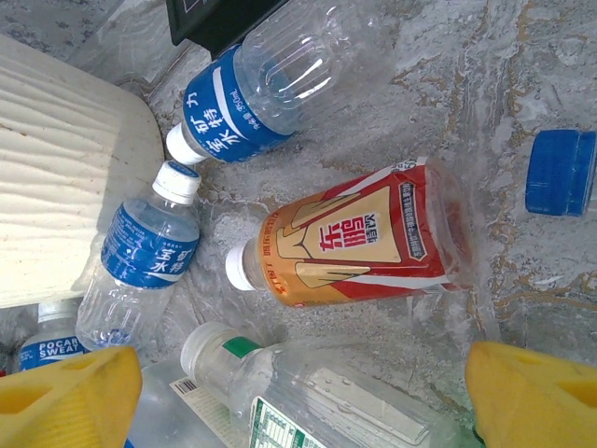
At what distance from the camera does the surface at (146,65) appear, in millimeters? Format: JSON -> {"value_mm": 374}
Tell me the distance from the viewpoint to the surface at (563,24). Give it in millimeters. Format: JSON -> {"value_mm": 165}
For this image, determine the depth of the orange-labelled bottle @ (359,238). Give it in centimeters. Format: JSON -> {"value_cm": 15.3}
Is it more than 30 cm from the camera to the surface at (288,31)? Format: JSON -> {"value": false}
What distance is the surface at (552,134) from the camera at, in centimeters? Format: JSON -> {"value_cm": 13.3}
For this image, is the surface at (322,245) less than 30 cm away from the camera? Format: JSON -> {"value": true}
